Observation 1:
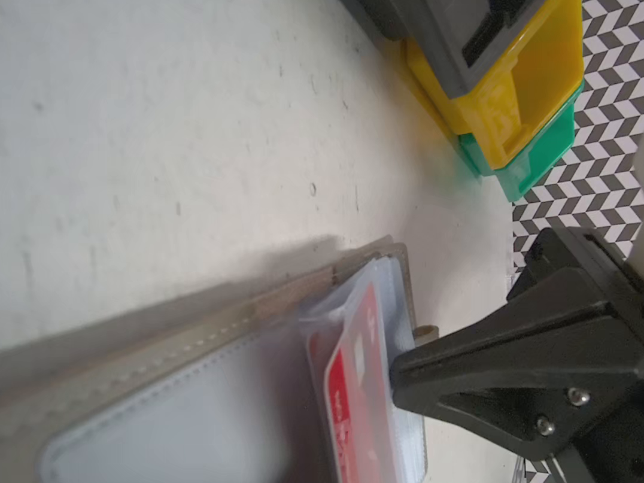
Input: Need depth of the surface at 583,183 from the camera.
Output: 69.9 cm
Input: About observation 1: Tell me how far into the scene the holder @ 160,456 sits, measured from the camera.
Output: 6.5 cm
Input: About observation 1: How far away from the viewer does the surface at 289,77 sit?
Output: 11.3 cm
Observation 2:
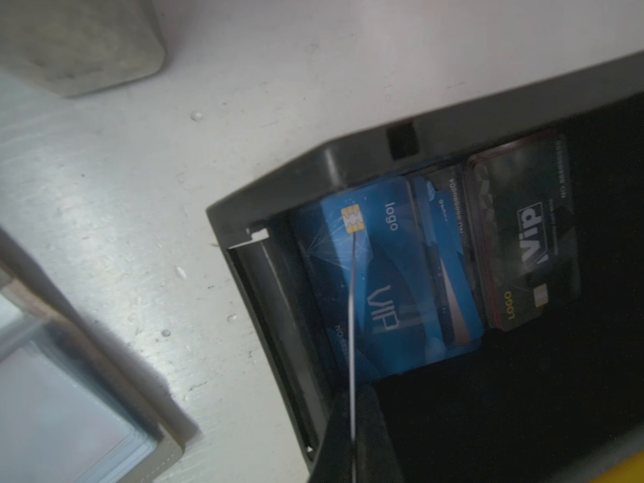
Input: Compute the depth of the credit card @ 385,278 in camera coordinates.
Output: 12.3 cm
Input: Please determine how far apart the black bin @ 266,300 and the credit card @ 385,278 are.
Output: 5.6 cm
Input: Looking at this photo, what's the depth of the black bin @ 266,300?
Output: 9.6 cm
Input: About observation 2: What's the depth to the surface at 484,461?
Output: 9.0 cm
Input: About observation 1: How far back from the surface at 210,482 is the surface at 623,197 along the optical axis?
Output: 59.3 cm
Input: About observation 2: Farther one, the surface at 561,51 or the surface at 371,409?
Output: the surface at 561,51
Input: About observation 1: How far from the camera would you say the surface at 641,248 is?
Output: 15.1 cm
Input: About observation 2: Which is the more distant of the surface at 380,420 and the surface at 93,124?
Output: the surface at 93,124
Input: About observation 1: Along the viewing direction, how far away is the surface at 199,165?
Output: 8.0 cm
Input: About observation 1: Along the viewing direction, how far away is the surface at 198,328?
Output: 7.5 cm
